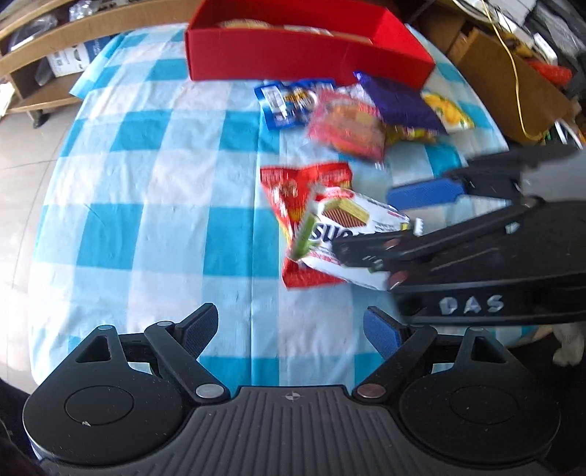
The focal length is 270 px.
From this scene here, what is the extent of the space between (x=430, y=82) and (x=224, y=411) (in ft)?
1.507

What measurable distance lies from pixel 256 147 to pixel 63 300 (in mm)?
211

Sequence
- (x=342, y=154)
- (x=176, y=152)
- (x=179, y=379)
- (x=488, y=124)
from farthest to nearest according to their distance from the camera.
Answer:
1. (x=488, y=124)
2. (x=342, y=154)
3. (x=176, y=152)
4. (x=179, y=379)

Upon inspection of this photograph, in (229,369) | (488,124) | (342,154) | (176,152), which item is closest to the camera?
(229,369)

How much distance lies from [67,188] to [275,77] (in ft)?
0.804

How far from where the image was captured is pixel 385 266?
4.23 inches

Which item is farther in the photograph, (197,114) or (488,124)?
(488,124)

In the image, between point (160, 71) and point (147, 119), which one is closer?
point (147, 119)

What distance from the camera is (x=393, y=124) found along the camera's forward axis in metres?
0.212

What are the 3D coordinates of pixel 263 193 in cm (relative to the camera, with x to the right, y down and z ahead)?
(-2.3, -4.2, 21.4)

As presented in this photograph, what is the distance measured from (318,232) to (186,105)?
0.194m

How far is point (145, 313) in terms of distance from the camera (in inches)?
6.62

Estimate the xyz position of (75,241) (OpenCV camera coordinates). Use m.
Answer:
(-0.178, -0.005, 0.173)

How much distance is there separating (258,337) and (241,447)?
0.139 metres

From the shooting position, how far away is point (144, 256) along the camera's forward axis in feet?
0.595

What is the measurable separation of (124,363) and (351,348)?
0.156 m

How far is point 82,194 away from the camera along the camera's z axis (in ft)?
0.612

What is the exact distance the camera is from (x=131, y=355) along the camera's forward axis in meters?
0.081

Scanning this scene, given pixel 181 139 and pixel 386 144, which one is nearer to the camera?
pixel 181 139

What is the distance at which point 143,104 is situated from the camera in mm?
230

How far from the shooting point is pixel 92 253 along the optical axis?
0.173m

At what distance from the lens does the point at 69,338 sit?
0.148m

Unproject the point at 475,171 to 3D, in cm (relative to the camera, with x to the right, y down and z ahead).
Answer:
(10.3, -4.2, 12.4)
